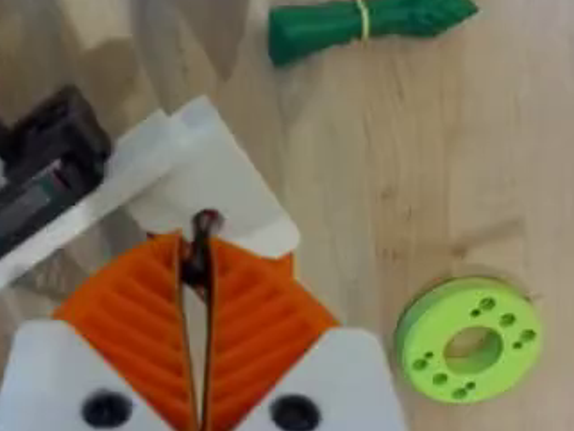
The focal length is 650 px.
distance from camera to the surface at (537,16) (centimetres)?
38.3 centimetres
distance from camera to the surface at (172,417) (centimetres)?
14.2 centimetres
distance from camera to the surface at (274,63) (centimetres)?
36.0 centimetres
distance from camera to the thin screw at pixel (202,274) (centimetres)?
18.0 centimetres
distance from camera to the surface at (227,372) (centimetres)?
15.5 centimetres
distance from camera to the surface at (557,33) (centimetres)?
38.9 centimetres
